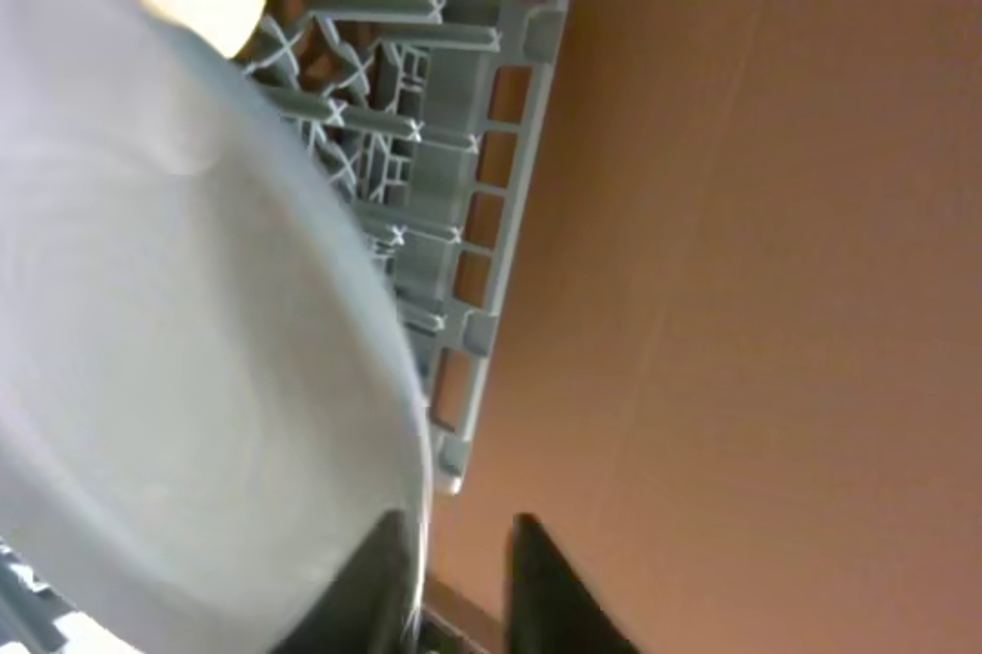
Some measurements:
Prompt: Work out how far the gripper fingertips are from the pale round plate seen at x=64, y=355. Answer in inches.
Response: 5.1

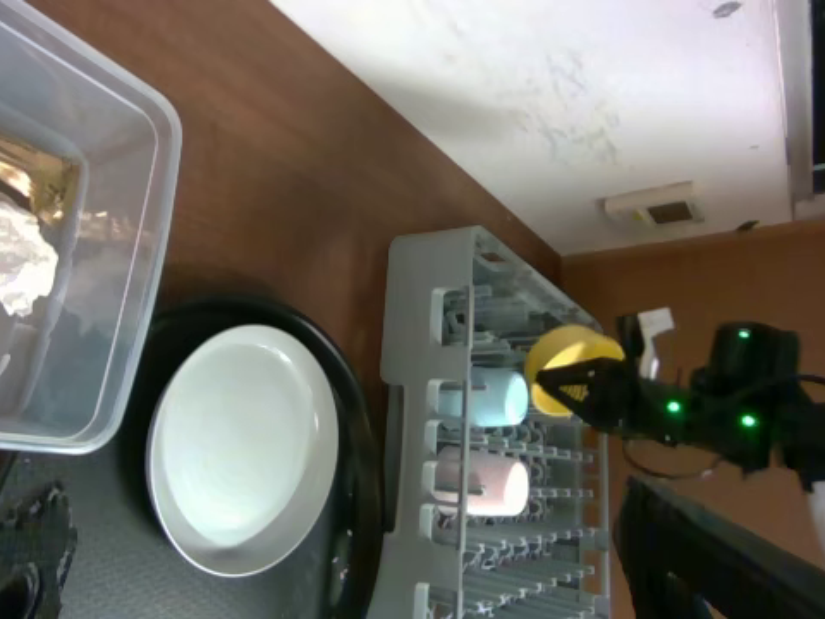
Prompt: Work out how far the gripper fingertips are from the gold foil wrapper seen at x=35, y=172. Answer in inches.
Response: 11.7

